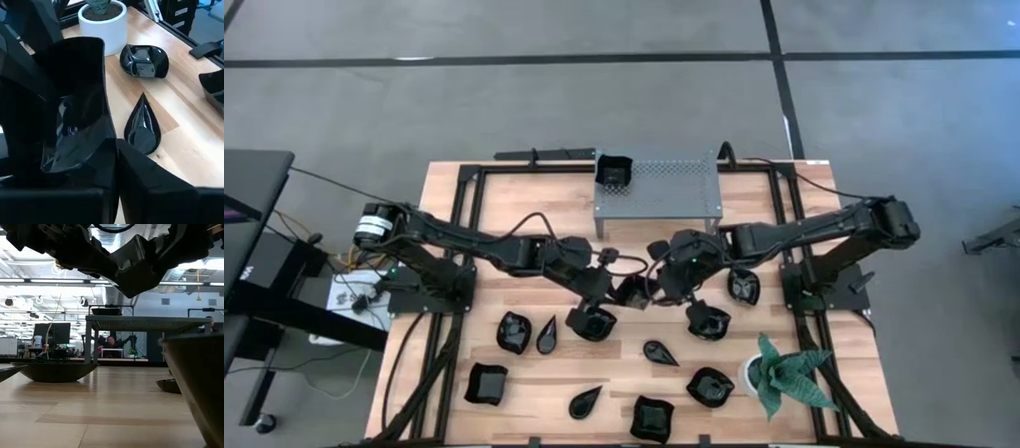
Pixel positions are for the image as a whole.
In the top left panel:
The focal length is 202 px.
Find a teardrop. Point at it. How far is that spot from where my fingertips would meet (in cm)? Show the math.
Where the fingertips would meet: at (115, 149), depth ≈ 11.0 cm
Teardrop: at (144, 124), depth ≈ 29.1 cm
Forward = object depth - fingertip depth = 29.1 - 11.0 = 18.1 cm
Right of the fingertips ≈ 5.8 cm
Down from the fingertips ≈ -0.4 cm
Straight-line distance = √(forward² + right² + down²) = √(18.1² + 5.8² + (-0.4)²) = 19.0 cm
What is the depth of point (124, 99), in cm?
34.0
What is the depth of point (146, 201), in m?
0.058
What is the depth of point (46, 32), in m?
0.129
